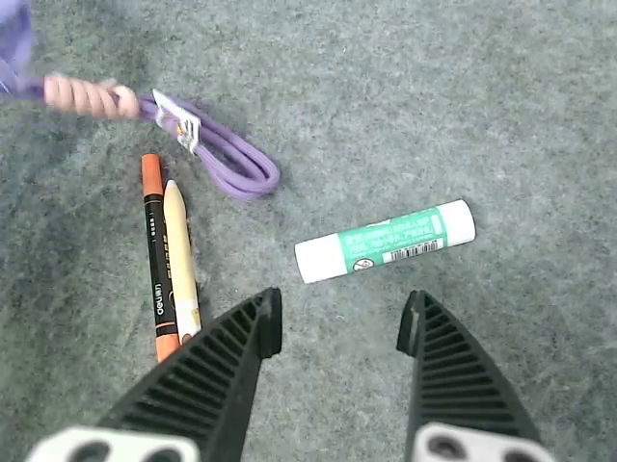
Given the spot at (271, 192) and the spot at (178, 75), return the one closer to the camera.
The spot at (271, 192).
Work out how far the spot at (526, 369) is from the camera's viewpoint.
Approximately 192 millimetres.
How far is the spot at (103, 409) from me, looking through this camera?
Approximately 212 millimetres.
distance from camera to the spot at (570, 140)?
Approximately 224 millimetres.
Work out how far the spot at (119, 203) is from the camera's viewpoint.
Approximately 248 millimetres.
